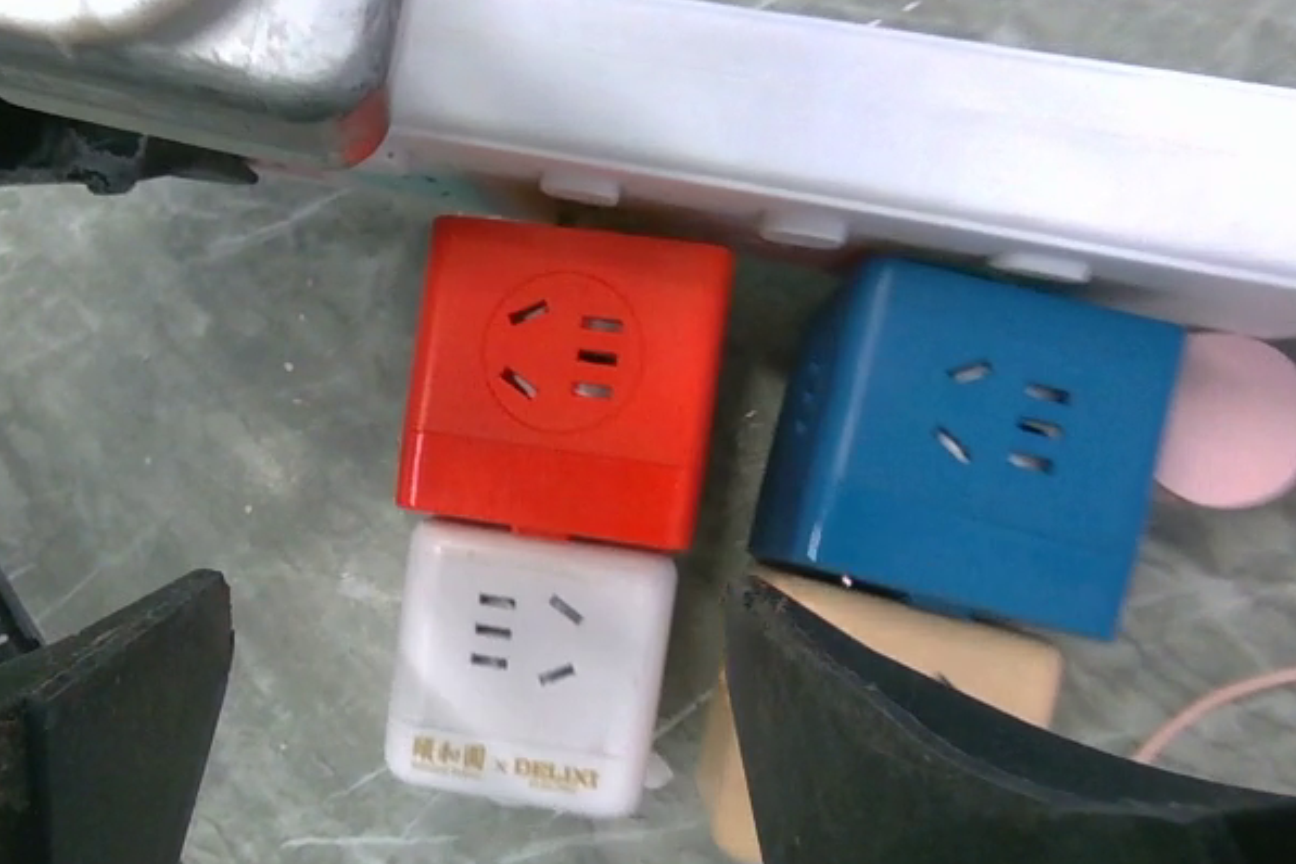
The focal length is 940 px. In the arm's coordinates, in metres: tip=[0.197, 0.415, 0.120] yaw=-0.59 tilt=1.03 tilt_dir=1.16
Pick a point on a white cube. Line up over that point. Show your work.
White cube: pixel (535, 637)
Where the gripper would land: (549, 595)
Error right in the image ~ -0.003 m
Error up in the image ~ -0.009 m
Image right, in the arm's axes = (cos(yaw), sin(yaw)) = (cos(-0.59), sin(-0.59)) = (0.831, -0.556)
Image up, in the arm's axes = (-sin(yaw), cos(yaw)) = (0.556, 0.831)
Move = error right * image right + error up * image up = -0.003 * (0.831, -0.556) + (-0.009) * (0.556, 0.831) = (-0.007, -0.006) m
New position = tip + move = (0.197, 0.415) + (-0.007, -0.006) = (0.190, 0.409) m
Distance to move = sqrt((-0.007)**2 + (-0.006)**2) = 0.009 m
Lined up before moving (within 0.02 m)? 0.009 < 0.02, so yes
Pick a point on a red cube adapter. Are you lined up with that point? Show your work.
Red cube adapter: pixel (572, 315)
Where the gripper would land: (549, 595)
Error right in the image ~ 0.008 m
Error up in the image ~ 0.054 m
Image right, in the arm's axes = (cos(yaw), sin(yaw)) = (cos(-0.59), sin(-0.59)) = (0.831, -0.556)
Image up, in the arm's axes = (-sin(yaw), cos(yaw)) = (0.556, 0.831)
Move = error right * image right + error up * image up = 0.008 * (0.831, -0.556) + 0.054 * (0.556, 0.831) = (0.037, 0.040) m
New position = tip + move = (0.197, 0.415) + (0.037, 0.040) = (0.234, 0.455) m
Distance to move = sqrt(0.037**2 + 0.040**2) = 0.054 m
Lined up (within 0.02 m)? 0.054 >= 0.02, so no
